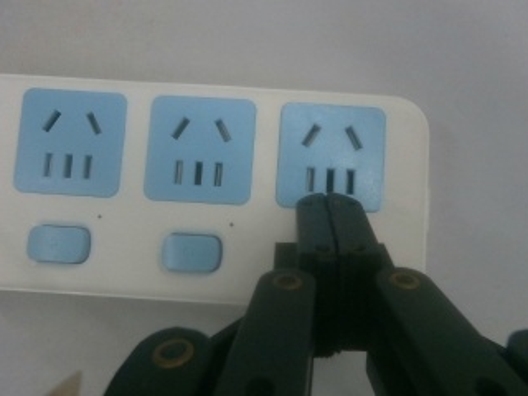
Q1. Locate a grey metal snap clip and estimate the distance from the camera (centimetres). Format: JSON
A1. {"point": null, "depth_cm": null}

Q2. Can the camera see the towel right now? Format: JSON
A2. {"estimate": false}

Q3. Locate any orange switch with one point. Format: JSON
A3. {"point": null}

